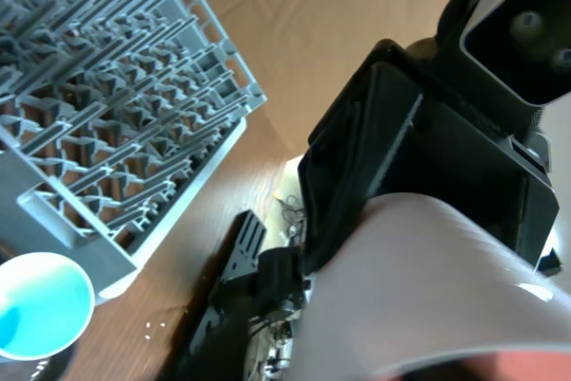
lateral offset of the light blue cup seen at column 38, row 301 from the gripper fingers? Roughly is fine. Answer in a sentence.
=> The left-right offset of the light blue cup seen at column 38, row 301 with respect to the end effector is 9 inches left.
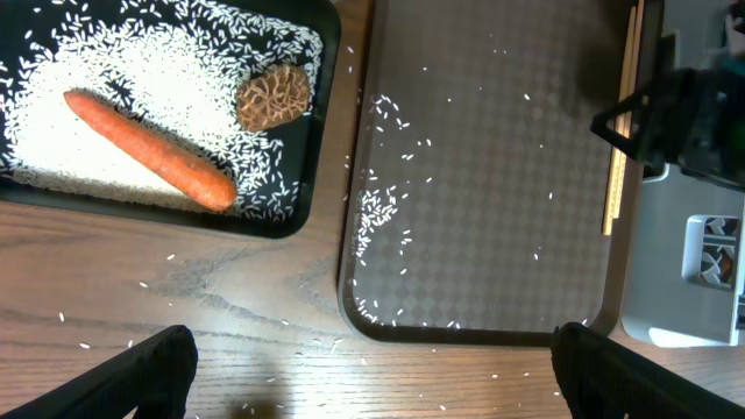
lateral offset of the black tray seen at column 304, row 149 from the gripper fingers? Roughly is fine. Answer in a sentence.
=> The left-right offset of the black tray seen at column 304, row 149 with respect to the end effector is 2 inches left.
